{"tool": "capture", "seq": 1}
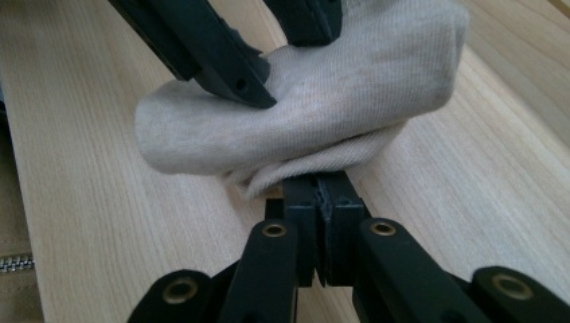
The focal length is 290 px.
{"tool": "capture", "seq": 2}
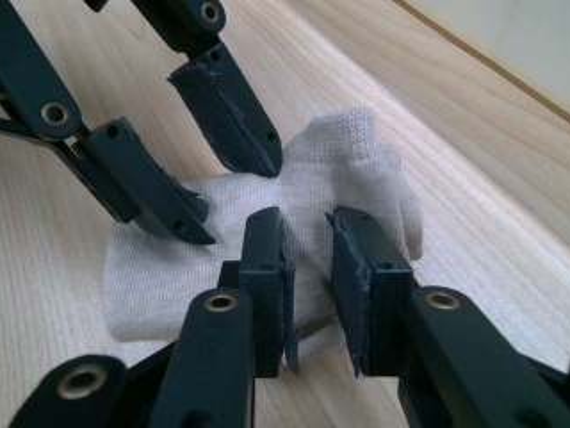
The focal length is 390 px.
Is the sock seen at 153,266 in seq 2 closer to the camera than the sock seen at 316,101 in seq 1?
Nope
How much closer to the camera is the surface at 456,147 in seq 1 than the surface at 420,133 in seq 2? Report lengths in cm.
4.1
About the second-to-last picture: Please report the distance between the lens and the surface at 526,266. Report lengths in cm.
9.6
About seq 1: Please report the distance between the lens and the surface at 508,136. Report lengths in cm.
11.0
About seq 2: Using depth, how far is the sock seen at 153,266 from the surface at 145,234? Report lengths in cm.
0.9
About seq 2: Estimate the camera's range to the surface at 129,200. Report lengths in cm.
9.3
